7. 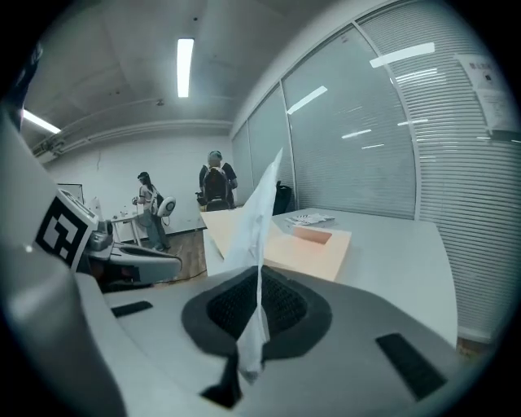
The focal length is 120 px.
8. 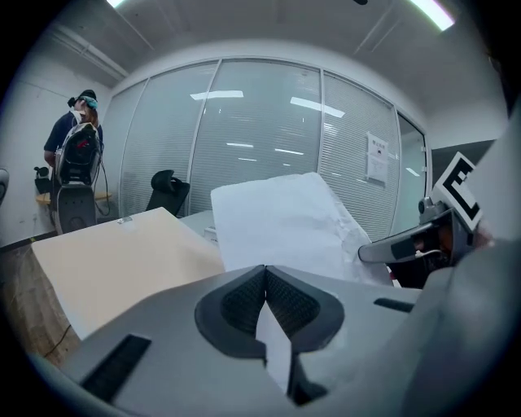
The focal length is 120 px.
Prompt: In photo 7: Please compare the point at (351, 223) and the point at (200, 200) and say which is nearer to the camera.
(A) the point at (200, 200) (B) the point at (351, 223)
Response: B

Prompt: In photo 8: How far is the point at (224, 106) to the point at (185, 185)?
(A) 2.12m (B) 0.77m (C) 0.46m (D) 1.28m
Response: B

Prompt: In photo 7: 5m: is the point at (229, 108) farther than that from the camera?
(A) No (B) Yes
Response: A

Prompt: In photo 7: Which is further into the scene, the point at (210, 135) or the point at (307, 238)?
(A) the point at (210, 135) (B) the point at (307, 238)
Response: A

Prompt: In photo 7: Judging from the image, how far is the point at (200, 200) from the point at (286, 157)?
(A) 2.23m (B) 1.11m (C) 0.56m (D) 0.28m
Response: A

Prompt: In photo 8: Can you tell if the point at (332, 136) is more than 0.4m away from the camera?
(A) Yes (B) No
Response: A

